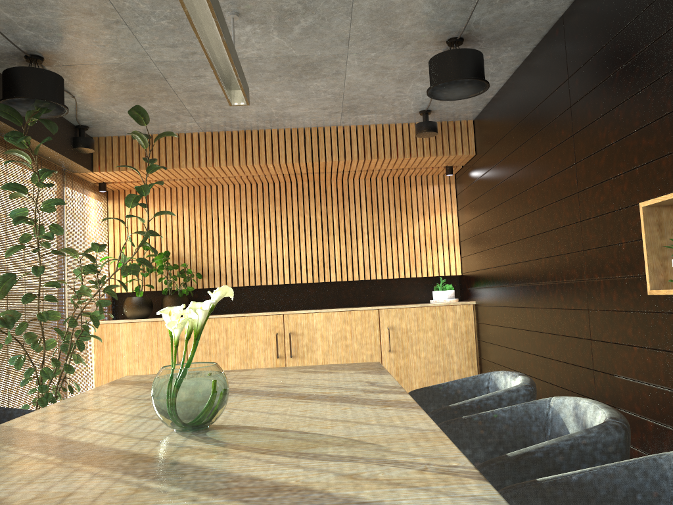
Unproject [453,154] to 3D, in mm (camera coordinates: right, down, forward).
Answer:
(1423, -1191, 7110)

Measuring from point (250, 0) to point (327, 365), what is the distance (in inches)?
103

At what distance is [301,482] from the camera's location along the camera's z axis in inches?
59.2

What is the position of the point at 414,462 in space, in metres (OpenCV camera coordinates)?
(0.22, 0.59, 1.63)

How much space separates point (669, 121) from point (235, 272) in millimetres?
5912

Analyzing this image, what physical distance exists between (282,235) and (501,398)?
18.3 ft

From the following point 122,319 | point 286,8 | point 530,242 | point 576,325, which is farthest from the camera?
point 122,319

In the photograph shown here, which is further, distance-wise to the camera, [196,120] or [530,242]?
[196,120]

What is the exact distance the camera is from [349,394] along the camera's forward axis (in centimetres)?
283

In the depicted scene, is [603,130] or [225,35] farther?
[603,130]

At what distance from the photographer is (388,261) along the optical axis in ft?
26.7

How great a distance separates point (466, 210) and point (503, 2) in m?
3.68

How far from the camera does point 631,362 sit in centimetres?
374

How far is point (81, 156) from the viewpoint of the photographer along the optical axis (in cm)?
671

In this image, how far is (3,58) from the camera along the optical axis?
4757 millimetres

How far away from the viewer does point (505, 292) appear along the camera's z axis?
20.6 feet

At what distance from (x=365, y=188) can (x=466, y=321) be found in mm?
2391

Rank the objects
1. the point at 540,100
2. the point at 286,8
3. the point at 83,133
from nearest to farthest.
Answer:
1. the point at 286,8
2. the point at 540,100
3. the point at 83,133

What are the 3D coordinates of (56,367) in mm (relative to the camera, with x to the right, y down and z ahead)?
(-2738, 1129, 5707)

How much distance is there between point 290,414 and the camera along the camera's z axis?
95.0 inches

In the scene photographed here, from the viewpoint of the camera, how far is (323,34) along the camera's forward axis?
4635 millimetres

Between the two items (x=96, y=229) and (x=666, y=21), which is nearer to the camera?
(x=666, y=21)

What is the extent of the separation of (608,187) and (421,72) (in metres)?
2.29
